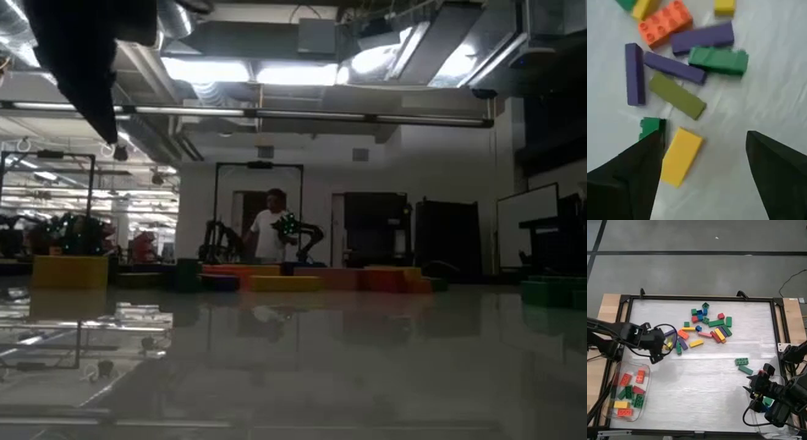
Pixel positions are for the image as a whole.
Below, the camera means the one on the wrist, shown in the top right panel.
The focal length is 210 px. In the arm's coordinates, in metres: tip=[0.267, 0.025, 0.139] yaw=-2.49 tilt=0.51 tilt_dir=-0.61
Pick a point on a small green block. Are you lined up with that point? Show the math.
Small green block: pixel (650, 125)
Where the gripper would land: (710, 139)
Error right in the picture ≈ -0.066 m
Error up in the picture ≈ 0.016 m
Picture right, in the arm's axes = (cos(yaw), sin(yaw)) = (cos(-2.49), sin(-2.49)) = (-0.795, -0.606)
Picture up, in the arm's axes = (-sin(yaw), cos(yaw)) = (0.606, -0.795)
Move = error right * picture right + error up * picture up = -0.066 * (-0.795, -0.606) + 0.016 * (0.606, -0.795) = (0.062, 0.027) m
Goal = tip + move = (0.267, 0.025) + (0.062, 0.027) = (0.329, 0.052) m
Length of the move = sqrt(0.062^2 + 0.027^2) = 0.068 m
Lined up (within 0.02 m)? 0.068 >= 0.02, so no
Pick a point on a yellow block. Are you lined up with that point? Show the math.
Yellow block: pixel (680, 157)
Where the gripper would land: (710, 139)
Error right in the picture ≈ -0.032 m
Error up in the picture ≈ -0.019 m
Picture right, in the arm's axes = (cos(yaw), sin(yaw)) = (cos(-2.49), sin(-2.49)) = (-0.795, -0.606)
Picture up, in the arm's axes = (-sin(yaw), cos(yaw)) = (0.606, -0.795)
Move = error right * picture right + error up * picture up = -0.032 * (-0.795, -0.606) + (-0.019) * (0.606, -0.795) = (0.014, 0.034) m
Goal = tip + move = (0.267, 0.025) + (0.014, 0.034) = (0.281, 0.059) m
Length of the move = sqrt(0.014^2 + 0.034^2) = 0.037 m
Lined up (within 0.02 m)? 0.037 >= 0.02, so no
